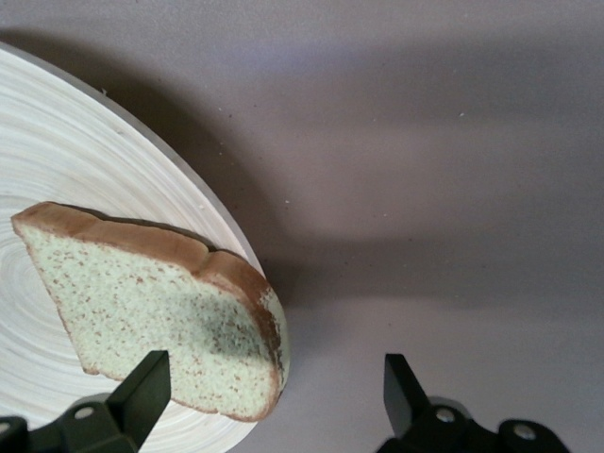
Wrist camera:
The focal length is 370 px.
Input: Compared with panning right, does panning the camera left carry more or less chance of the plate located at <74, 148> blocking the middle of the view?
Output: more
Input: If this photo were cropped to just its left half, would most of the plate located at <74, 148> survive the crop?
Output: yes
